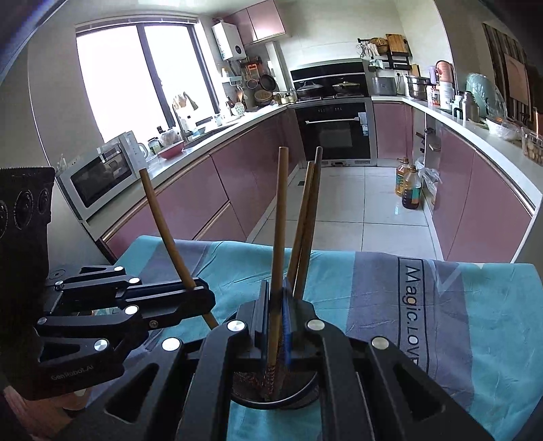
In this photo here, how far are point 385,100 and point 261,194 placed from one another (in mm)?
1541

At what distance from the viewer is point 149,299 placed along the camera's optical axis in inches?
3.75

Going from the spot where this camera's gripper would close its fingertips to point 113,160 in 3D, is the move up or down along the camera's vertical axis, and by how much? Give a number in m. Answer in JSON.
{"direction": "up", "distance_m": 0.369}

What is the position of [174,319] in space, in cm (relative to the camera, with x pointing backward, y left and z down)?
(-9.6, 5.3, 4.5)

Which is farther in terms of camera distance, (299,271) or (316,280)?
(316,280)

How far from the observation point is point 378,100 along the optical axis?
1522 millimetres

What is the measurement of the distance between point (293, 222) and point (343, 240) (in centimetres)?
45.5

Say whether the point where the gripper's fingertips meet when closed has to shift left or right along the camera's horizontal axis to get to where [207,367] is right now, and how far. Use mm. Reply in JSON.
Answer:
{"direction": "left", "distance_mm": 23}

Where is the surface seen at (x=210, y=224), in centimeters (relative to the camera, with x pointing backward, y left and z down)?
(-110.5, 34.4, -5.7)

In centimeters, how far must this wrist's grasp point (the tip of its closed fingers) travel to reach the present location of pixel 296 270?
2.4

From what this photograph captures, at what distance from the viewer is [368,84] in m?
1.71

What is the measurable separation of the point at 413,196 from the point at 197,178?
4.980ft

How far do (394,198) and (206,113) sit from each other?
202.5 cm

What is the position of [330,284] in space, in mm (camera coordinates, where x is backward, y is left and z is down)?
(-264, -76, 66)

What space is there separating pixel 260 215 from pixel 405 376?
1.62 metres

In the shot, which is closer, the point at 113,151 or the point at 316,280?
the point at 316,280

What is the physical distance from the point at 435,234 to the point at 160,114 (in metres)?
2.27

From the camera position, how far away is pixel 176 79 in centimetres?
142.0

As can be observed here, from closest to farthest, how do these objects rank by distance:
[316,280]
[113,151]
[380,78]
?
[316,280]
[113,151]
[380,78]

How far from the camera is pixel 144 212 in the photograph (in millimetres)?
728

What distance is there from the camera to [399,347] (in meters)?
0.17

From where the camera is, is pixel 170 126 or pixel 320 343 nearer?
pixel 320 343

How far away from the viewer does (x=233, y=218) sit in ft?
4.28

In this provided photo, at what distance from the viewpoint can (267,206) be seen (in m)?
1.74

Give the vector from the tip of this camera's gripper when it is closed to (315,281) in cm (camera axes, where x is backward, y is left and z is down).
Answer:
(-14.5, -5.6, 2.7)

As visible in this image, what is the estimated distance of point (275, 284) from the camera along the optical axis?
4.66 inches

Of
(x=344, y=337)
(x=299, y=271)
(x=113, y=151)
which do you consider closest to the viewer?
(x=344, y=337)
